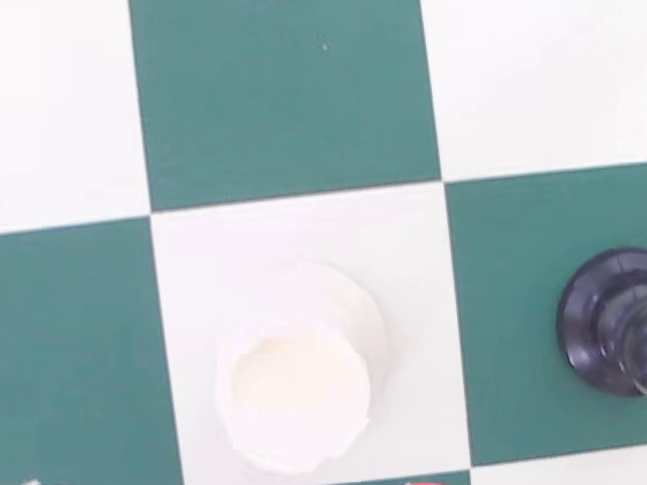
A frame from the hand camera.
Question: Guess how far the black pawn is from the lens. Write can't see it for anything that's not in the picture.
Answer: about 13.4 centimeters

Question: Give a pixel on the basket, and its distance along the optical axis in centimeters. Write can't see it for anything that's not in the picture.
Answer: can't see it

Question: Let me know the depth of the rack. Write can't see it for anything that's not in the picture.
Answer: can't see it

